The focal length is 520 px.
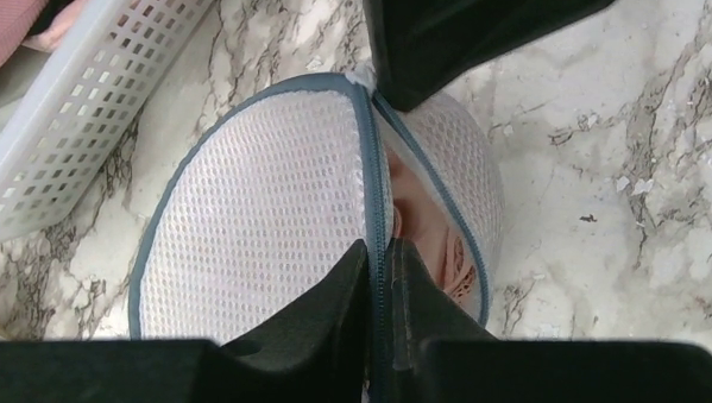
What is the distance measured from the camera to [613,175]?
0.869 feet

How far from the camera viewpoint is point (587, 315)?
26.5 centimetres

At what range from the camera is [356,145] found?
0.16m

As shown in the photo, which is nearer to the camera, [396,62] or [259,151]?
[396,62]

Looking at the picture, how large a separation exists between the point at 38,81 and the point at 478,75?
21.5cm

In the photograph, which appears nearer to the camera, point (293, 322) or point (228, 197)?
point (293, 322)

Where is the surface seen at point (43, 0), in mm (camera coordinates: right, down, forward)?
(-172, -111, 296)

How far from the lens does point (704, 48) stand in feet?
0.84

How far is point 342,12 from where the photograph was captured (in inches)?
12.29

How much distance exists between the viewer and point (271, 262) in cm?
17.6

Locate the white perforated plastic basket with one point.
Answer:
(99, 61)

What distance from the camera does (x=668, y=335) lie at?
9.99 inches

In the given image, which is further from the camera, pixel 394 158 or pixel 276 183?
pixel 276 183

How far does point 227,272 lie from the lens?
0.615ft

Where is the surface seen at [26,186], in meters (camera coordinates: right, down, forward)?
(-0.171, -0.008, 0.284)

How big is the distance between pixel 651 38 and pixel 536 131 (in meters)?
0.08

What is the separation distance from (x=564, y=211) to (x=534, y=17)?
0.553ft

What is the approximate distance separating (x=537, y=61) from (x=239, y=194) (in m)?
0.19
